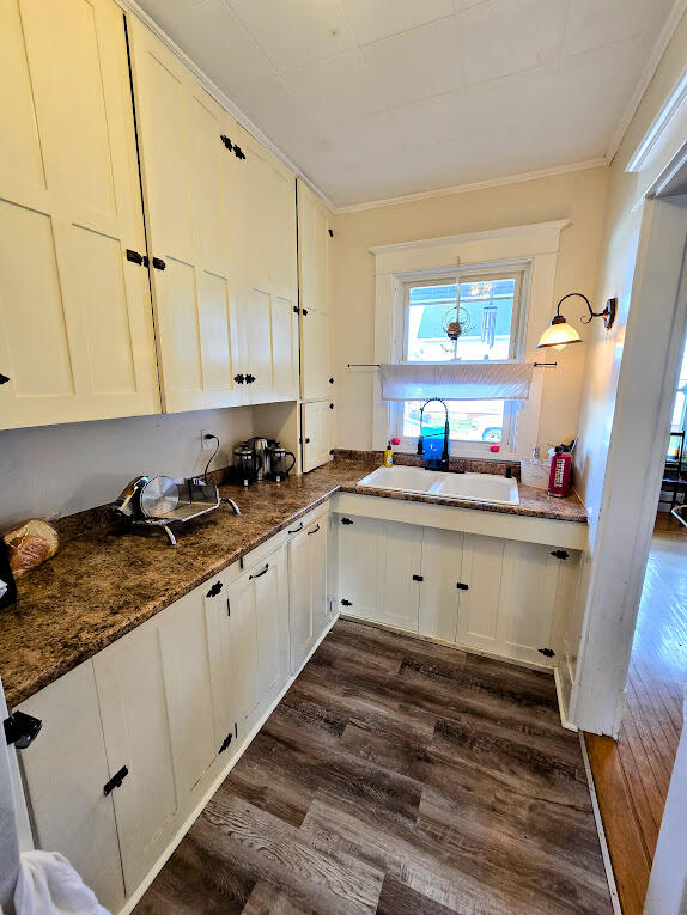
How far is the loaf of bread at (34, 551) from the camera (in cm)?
120.4
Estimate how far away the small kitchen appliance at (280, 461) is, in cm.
236.7
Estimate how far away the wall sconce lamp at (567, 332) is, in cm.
175.2
